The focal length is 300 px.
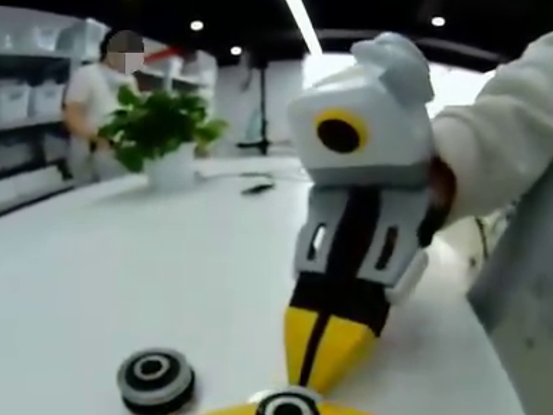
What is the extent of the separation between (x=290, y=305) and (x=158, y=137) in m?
0.704

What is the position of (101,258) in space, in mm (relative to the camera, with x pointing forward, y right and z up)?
(332, -219, -55)

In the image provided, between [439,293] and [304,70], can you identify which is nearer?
[439,293]

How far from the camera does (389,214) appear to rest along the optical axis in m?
0.156

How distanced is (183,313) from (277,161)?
1308mm

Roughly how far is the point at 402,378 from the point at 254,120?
7.165ft

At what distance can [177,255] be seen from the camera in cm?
33.6

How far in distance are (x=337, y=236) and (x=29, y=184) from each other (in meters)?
2.618

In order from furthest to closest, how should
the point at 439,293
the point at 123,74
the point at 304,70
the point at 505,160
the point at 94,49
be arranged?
the point at 304,70 → the point at 94,49 → the point at 123,74 → the point at 439,293 → the point at 505,160

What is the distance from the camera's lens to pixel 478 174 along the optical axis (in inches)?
8.30

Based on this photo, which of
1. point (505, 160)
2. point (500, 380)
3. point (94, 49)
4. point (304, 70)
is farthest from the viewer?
point (304, 70)

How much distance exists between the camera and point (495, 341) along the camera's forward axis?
0.663 ft

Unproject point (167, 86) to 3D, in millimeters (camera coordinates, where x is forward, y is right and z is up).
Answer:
(3266, -1277, 1489)

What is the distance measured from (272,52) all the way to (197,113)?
17.099 ft

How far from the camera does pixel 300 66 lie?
204.18 inches

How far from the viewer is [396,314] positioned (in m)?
0.213

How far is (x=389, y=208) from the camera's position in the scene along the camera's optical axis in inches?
6.24

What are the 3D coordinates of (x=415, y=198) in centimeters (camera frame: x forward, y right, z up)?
(15.4, 7.5, 0.7)

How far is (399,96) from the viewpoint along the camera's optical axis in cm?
13.4

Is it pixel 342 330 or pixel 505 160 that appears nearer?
pixel 342 330

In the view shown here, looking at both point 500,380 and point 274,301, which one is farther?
point 274,301

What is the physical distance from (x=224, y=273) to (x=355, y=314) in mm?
180

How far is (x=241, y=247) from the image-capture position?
1.176ft
